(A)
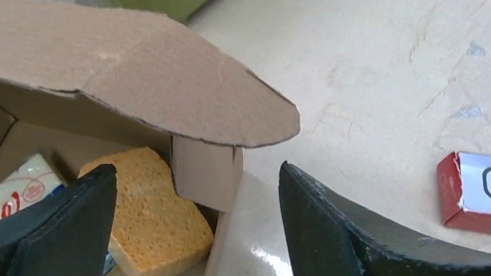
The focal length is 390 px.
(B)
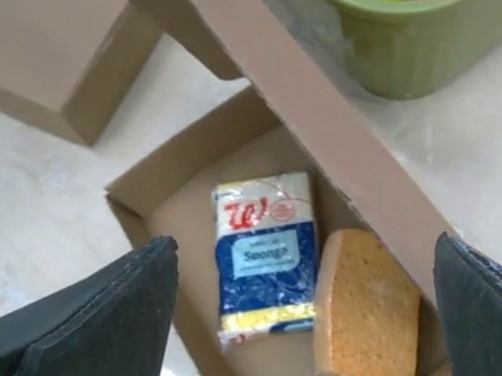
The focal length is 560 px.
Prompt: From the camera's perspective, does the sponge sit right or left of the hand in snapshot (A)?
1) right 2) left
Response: 2

